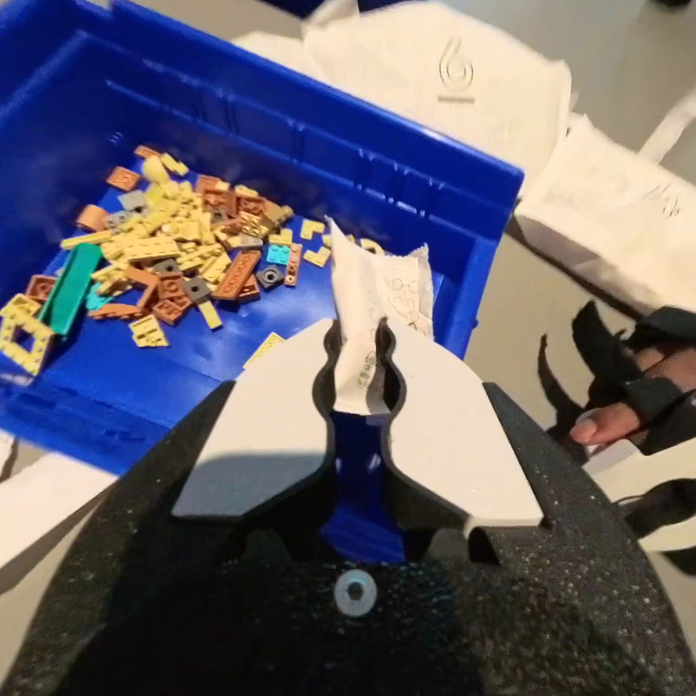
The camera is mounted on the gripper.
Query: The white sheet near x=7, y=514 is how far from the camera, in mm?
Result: The depth is 187 millimeters.
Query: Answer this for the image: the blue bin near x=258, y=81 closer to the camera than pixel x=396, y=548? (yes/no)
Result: no
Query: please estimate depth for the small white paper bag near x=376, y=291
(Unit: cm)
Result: The small white paper bag near x=376, y=291 sits about 14.1 centimeters away.
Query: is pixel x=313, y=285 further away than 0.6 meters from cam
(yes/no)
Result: no
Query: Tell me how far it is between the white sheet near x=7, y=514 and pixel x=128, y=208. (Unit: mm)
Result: Roughly 198 millimeters in a straight line.
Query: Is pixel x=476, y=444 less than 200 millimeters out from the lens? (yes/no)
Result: yes
